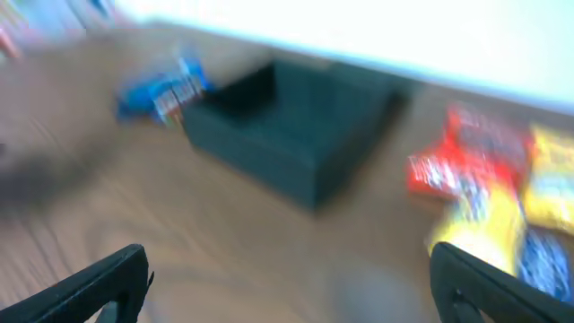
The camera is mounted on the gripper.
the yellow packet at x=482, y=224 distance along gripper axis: 4.7 inches
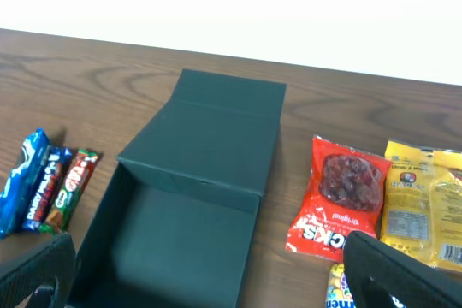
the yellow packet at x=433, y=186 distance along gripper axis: 9.3 inches
